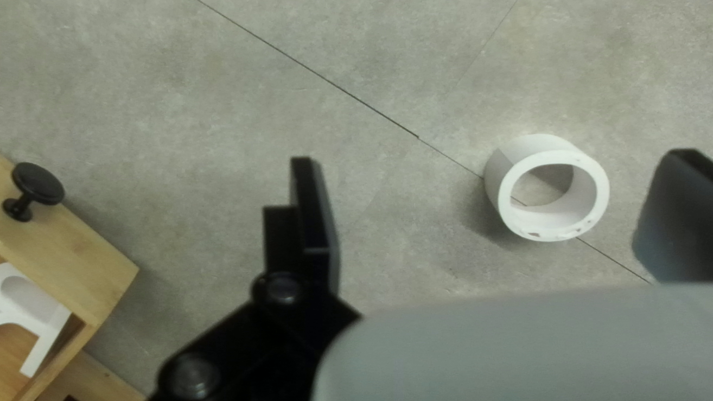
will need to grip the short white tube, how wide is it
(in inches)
2.6

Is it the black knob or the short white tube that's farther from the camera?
short white tube

